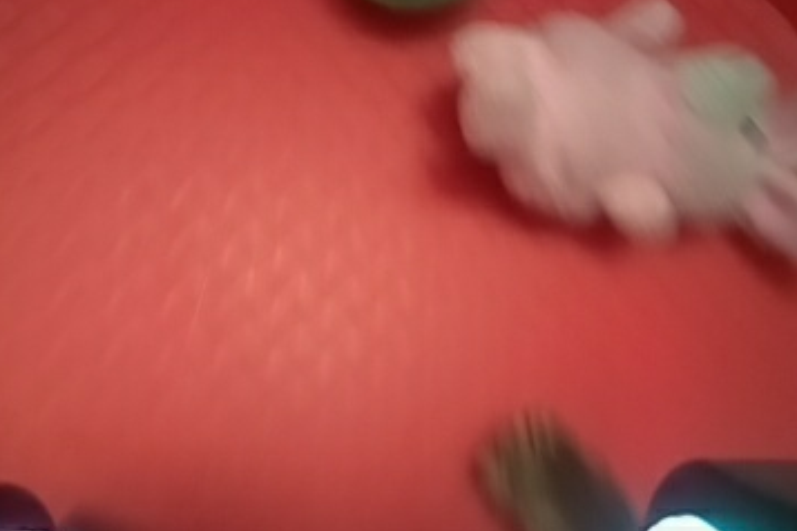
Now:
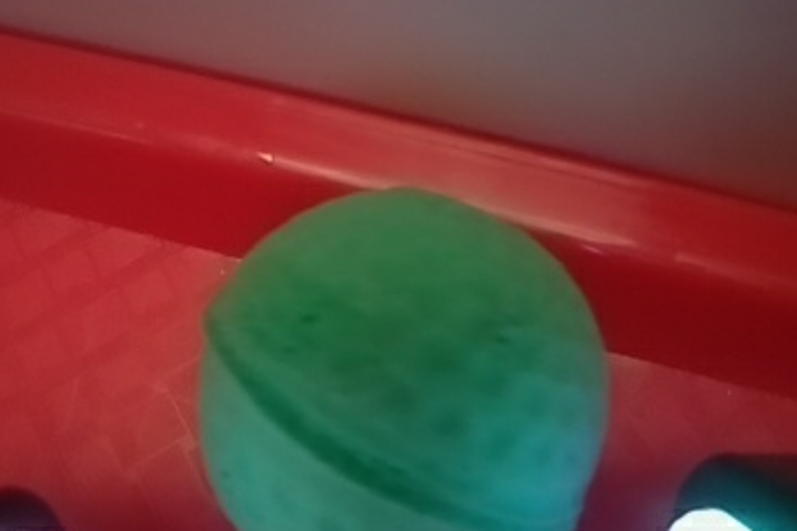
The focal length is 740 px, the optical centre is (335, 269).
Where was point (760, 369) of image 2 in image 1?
out of view
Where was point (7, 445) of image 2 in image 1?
[231, 30]
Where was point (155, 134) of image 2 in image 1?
out of view
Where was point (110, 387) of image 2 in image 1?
out of view
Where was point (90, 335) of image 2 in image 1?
out of view
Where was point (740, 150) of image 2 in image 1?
out of view
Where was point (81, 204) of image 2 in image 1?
out of view
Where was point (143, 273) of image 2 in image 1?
out of view
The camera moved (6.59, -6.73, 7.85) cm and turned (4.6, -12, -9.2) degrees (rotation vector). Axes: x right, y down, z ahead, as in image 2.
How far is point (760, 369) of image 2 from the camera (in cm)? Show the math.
Match in image 1: out of view, so can't triangulate
Estimated depth ≈ 9.3 cm
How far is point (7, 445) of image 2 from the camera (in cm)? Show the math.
Match in image 1: (231, 30)
Lens distortion: small
Corrected for the turn = (231, 30) rotated by (-4.6, 12, 9.2) degrees = (421, 94)
Shift in x = 421 − 7 = 414 px
Pixels from centre = 421 − 335 = 86 px
Depth = (focal length × move right − pixels from centre × move ahead) ÷ shift = (740 × 6.59 − 86 × 7.85) ÷ 414 = (4876.6 − 675.1) ÷ 414 = 4201.5 ÷ 414 = 10.1 cm
